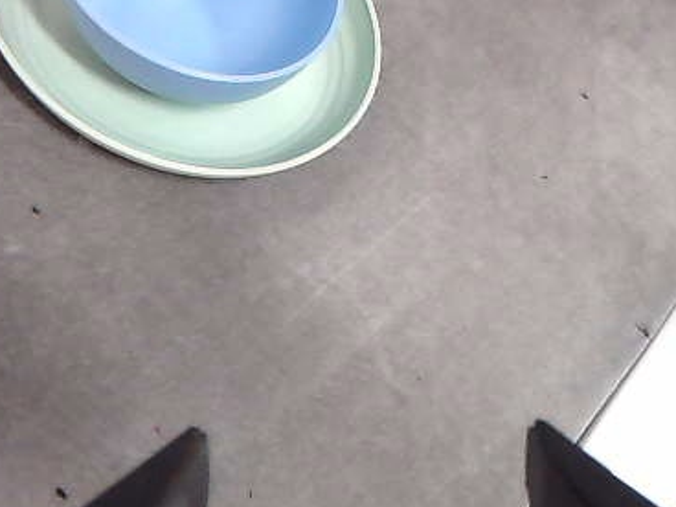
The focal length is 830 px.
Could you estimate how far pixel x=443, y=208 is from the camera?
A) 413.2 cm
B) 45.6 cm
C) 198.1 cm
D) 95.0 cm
B
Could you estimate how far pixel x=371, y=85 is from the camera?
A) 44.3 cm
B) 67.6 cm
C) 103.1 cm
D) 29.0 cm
A
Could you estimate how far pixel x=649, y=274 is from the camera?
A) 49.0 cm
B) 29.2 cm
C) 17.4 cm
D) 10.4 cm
A
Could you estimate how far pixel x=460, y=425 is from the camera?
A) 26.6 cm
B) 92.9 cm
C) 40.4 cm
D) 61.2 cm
C
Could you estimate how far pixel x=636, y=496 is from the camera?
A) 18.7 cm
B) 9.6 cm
B
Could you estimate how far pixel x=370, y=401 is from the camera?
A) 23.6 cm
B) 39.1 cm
B
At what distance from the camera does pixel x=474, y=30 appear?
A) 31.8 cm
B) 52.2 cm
B
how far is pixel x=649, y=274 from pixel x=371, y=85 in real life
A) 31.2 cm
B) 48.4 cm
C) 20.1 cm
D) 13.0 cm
C
